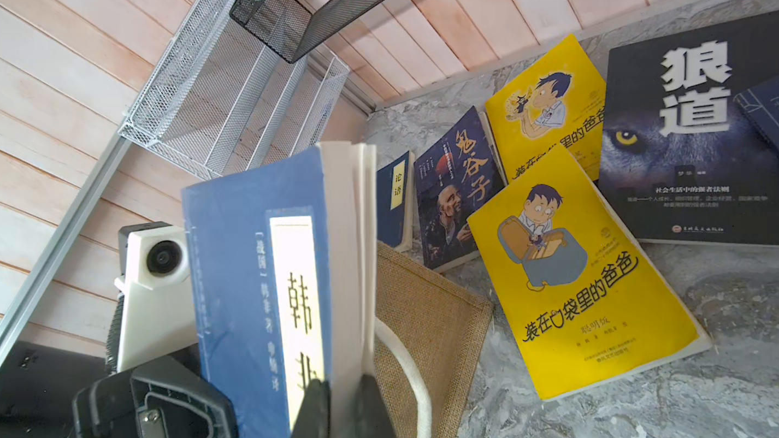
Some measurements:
Query: To help a person at the camera spot the dark book at <395, 190>, should I tell them it's left or right of the yellow cartoon book at <600, 320>?
Result: left
Query: Suppose the photo fades out column by column, beginning on the left. Is the yellow cartoon book at <600, 320> gone before the middle of the picture?
Result: no
